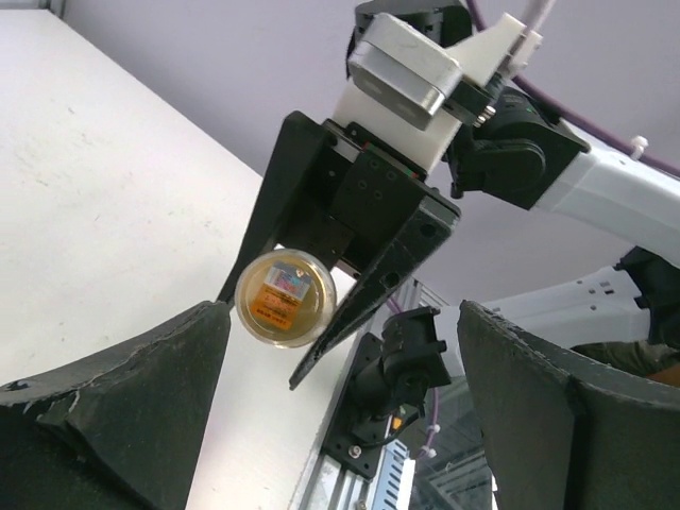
what's the side-to-side gap from the fingers to the orange sticker at pixel [272, 305]
(in millimetres)
left by 29 mm
Project the fingertip-to-orange sticker at pixel [272, 305] vector onto the approach axis: how long is it? (in millimetres)
16 mm
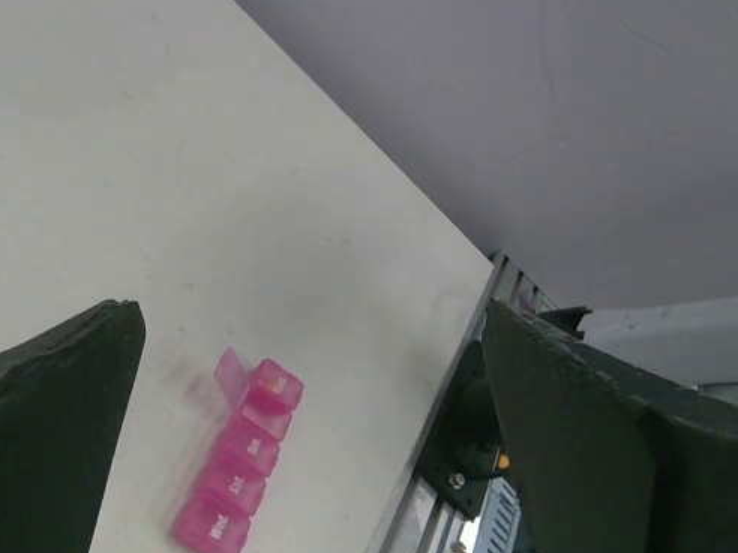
what's the side-to-side gap from the fingers to the pink translucent pill-box strip at pixel [212, 523]
(in millimetres)
left by 58 mm
Project the fingertip-to-pink translucent pill-box strip at pixel [212, 523] vector onto the approach axis: how long is it? (in millimetres)
12 mm
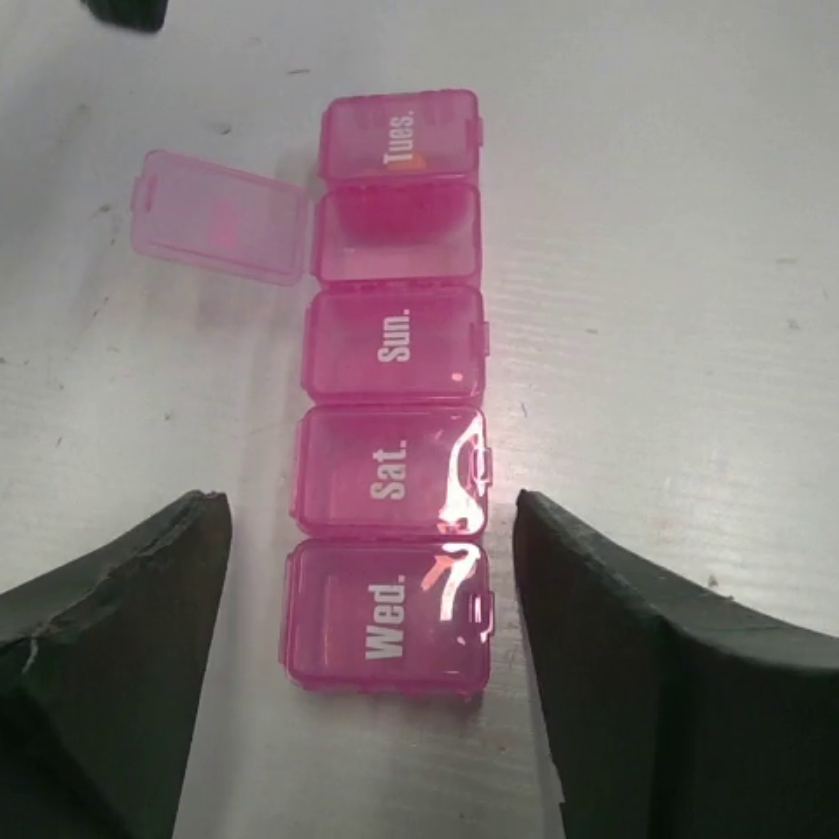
what's the side-to-side gap from the fingers to the pink translucent pill-box strip at pixel [395, 619]
(in millimetres)
right by 5 mm
